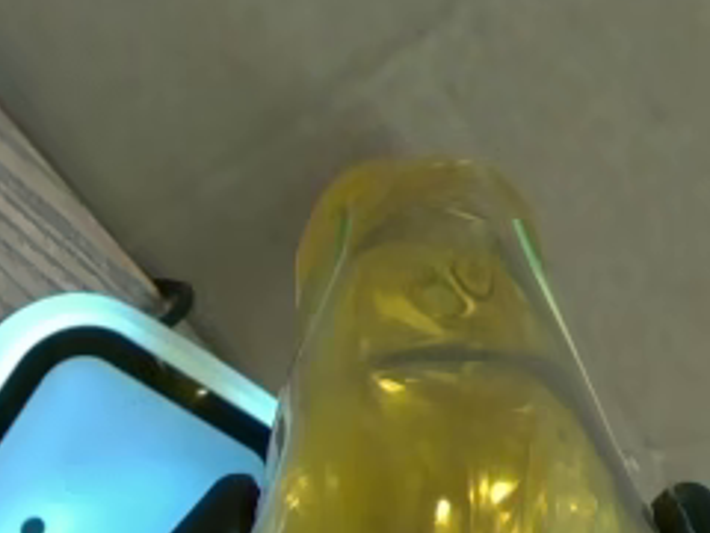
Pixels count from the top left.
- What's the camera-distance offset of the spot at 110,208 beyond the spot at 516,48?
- 4.2 in.
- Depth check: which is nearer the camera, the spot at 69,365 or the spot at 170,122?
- The spot at 69,365.
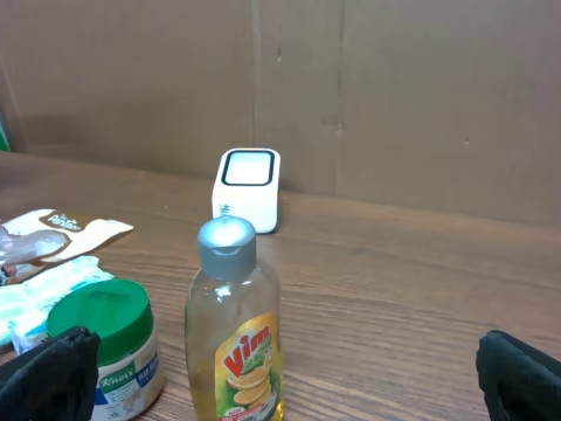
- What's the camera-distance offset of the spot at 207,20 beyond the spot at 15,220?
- 3.9 in.
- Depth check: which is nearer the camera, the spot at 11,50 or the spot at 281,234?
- The spot at 281,234.
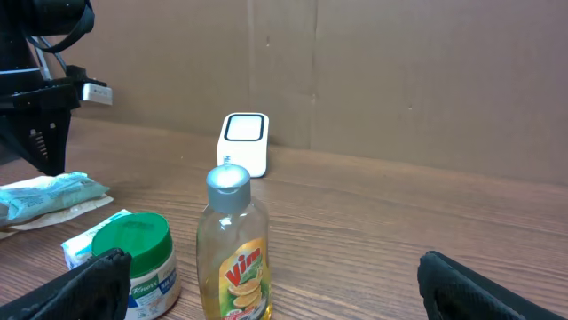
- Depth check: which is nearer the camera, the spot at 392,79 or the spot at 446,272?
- The spot at 446,272.
